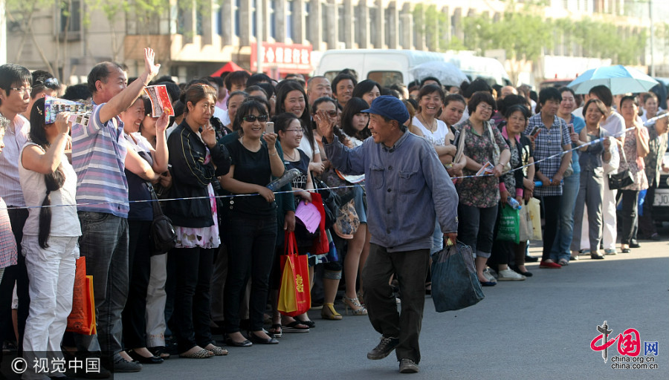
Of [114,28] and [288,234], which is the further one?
[114,28]

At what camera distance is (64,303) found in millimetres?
6590

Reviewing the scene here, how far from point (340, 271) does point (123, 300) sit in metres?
2.80

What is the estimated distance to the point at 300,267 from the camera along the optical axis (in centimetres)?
846

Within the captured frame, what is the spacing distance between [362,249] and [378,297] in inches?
94.5

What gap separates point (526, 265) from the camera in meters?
13.0

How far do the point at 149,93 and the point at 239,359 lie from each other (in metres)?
2.19

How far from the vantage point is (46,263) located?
254 inches

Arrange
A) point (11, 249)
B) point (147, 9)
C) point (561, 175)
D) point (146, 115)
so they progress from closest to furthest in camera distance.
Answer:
point (11, 249) < point (146, 115) < point (561, 175) < point (147, 9)

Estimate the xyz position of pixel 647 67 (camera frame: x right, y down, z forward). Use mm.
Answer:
(25656, -10037, 78375)

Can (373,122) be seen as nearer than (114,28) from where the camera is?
Yes

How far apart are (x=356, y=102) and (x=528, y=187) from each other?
3396mm

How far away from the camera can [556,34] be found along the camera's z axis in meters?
67.1

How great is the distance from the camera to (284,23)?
1918 inches

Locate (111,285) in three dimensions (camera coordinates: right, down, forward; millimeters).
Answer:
(-1617, 694, 6934)

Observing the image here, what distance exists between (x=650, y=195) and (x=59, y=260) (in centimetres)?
1127

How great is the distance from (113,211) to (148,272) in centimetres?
84

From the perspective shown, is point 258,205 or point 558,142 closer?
point 258,205

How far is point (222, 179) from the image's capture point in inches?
312

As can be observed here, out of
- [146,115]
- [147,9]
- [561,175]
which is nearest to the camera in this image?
[146,115]

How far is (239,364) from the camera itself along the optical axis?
7.31 meters

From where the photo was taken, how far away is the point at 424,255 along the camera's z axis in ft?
23.6

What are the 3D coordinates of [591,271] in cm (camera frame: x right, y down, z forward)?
(325, 103, 1209)
